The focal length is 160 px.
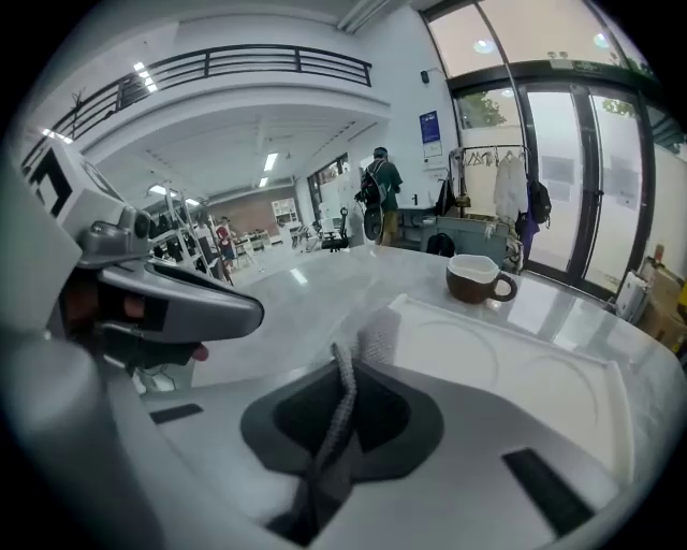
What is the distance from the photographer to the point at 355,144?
112.79 inches

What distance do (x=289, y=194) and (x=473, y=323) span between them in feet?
19.384

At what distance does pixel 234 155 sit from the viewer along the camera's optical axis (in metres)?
2.662

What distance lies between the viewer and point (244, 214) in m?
4.568

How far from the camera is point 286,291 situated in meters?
0.405

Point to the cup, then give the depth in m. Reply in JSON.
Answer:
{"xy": [478, 278], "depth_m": 0.226}

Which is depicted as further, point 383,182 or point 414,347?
point 383,182

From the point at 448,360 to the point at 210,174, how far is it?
5344 mm

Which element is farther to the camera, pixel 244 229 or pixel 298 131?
pixel 244 229

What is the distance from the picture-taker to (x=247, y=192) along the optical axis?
14.510 ft

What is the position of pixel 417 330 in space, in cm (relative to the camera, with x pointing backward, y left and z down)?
(-14.3, -6.7, 4.8)

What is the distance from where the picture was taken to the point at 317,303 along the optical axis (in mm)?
337

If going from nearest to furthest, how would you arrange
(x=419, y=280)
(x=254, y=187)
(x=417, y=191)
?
(x=419, y=280) → (x=417, y=191) → (x=254, y=187)

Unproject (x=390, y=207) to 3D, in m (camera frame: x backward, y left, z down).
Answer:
(-2.034, -0.585, -0.961)

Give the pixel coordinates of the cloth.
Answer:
[373, 349]

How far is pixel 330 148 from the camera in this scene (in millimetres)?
3576

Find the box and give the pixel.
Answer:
(505, 366)

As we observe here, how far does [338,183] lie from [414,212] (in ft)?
6.284

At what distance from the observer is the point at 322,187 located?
4554mm

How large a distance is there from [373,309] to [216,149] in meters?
4.165
